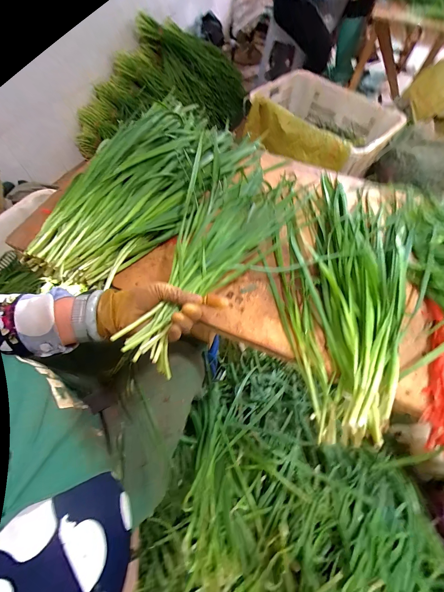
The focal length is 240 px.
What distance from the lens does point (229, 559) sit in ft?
1.286

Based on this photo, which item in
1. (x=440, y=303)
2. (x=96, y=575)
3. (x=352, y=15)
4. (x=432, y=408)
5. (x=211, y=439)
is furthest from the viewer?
(x=352, y=15)

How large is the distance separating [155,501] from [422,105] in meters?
2.021

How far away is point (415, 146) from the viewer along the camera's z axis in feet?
3.742

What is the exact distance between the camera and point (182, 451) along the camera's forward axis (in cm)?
51.7

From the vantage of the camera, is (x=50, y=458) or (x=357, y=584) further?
(x=357, y=584)

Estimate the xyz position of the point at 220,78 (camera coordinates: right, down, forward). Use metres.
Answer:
(-0.010, -1.124, 1.255)

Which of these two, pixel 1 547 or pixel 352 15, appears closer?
pixel 1 547

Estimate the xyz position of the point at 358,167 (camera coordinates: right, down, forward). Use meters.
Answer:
(0.606, -0.571, 1.076)

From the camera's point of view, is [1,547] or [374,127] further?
[374,127]

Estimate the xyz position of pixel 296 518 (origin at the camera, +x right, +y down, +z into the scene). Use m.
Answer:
(0.132, 0.393, 0.429)

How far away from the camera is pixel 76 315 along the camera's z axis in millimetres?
317

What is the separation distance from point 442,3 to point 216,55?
111.9 cm

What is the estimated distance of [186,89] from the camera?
1.161 m

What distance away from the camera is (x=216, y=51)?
1.052 metres

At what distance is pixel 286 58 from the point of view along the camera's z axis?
5.572ft

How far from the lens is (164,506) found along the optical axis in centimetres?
48.1

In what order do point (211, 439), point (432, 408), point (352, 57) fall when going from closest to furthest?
point (432, 408) → point (211, 439) → point (352, 57)

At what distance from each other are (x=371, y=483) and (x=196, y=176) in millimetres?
708

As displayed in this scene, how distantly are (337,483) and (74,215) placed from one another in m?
0.681

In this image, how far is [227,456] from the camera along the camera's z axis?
477mm

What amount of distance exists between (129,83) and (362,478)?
5.313ft

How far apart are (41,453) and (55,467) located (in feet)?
0.057
